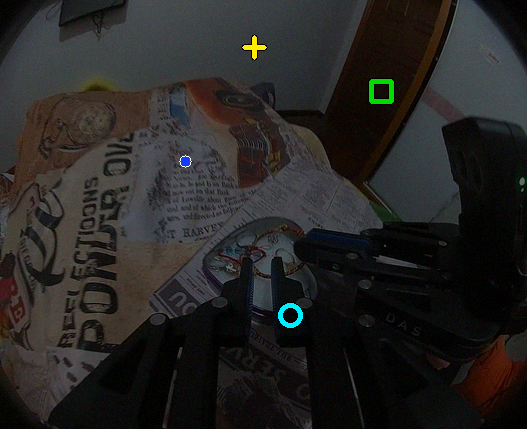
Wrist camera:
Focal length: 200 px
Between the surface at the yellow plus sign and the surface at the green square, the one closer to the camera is the surface at the yellow plus sign.
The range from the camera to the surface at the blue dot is 25.2 cm.
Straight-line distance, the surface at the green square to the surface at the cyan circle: 194.6 cm.
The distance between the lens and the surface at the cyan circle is 7.4 cm.
